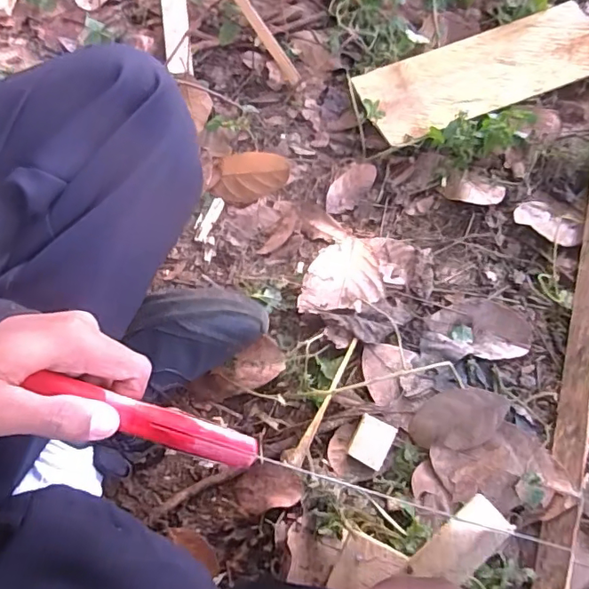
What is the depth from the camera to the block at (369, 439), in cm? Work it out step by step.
Edges: (381, 420), (361, 464)
Physical span across the line of sight: about 4.3 cm
Span in pixels = sqrt((381 - 361)^2 + (464 - 420)^2) = 48 px
Focal length: about 530 px
Distance = focal length * physical span / span in pixels = 530 * 4.3 / 48 = 47.5 cm
